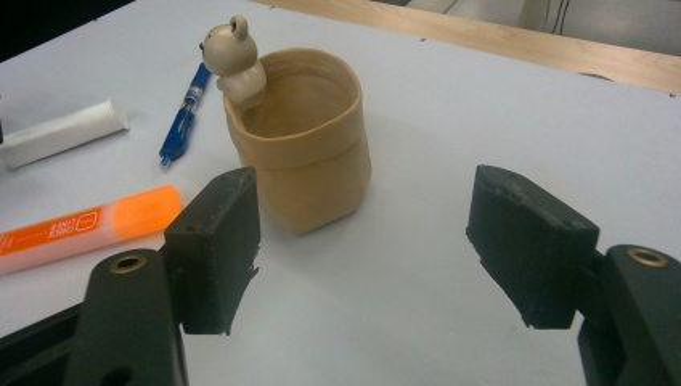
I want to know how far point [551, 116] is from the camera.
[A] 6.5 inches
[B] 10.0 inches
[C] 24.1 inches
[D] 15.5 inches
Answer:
[B] 10.0 inches
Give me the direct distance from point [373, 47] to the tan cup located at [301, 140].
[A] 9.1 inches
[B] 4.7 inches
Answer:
[A] 9.1 inches
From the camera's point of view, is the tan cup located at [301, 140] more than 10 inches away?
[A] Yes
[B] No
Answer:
[B] No
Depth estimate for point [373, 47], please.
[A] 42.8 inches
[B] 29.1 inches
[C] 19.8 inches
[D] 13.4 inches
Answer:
[D] 13.4 inches
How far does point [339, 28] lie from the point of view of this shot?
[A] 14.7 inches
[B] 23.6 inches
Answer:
[A] 14.7 inches
